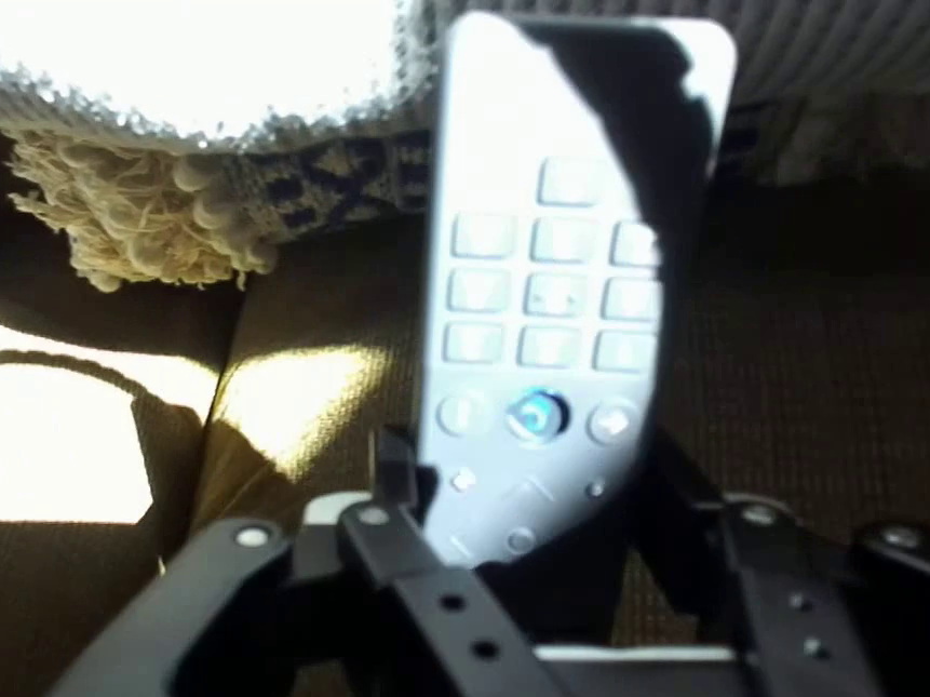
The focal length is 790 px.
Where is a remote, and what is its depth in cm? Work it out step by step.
Position in the image: (581, 101)
Endpoints: (426, 278), (666, 301)
Size in the image = √((666 - 426)² + (301 - 278)²) = 241 px
Actual size ≈ 4.3 cm
Distance from the camera = focal length × actual size / size in the image = 790 × 4.3 / 241 = 14.1 cm
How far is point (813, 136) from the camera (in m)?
0.331
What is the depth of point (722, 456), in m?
0.287
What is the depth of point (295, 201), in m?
0.379
